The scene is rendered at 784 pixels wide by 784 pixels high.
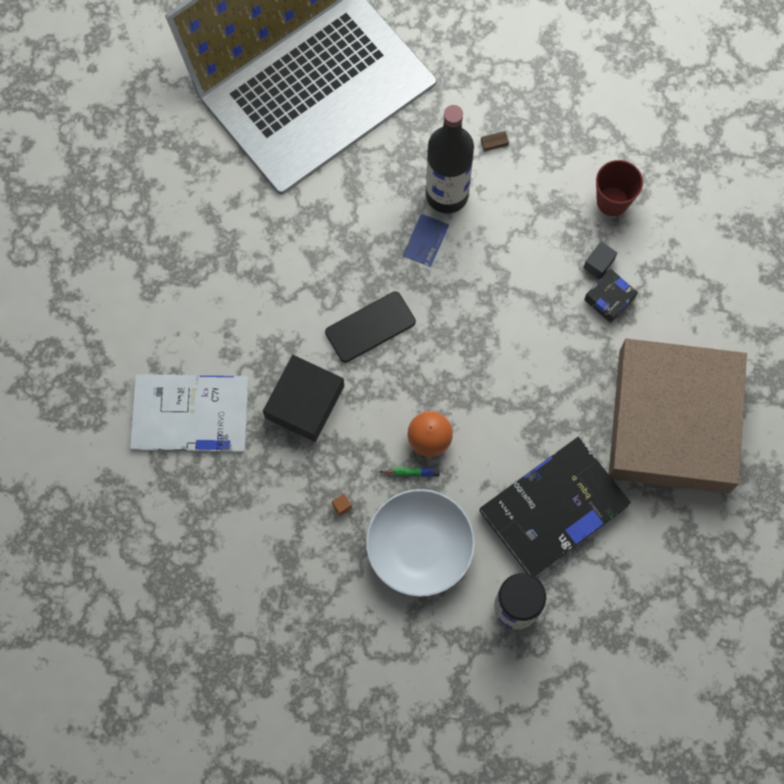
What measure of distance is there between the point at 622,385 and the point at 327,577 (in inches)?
22.51

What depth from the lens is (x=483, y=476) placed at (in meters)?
2.420

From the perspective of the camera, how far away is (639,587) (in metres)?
2.367

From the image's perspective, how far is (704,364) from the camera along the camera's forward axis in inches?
94.43

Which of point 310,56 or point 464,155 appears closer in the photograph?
point 464,155

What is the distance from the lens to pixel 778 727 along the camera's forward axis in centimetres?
230.4

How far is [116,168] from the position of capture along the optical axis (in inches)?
101.53

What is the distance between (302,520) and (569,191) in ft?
2.435

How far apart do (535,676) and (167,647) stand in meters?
0.588

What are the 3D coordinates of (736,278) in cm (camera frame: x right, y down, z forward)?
(59.1, -19.4, 251.6)

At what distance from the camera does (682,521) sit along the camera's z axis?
7.864ft

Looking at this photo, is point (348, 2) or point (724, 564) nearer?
point (724, 564)

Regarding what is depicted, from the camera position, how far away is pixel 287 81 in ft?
8.569

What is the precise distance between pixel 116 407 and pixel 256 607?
415 millimetres

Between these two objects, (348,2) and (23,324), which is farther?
(348,2)

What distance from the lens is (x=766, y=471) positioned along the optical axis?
2.420 m

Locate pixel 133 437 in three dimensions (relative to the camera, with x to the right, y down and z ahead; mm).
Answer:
(-428, 75, 2431)
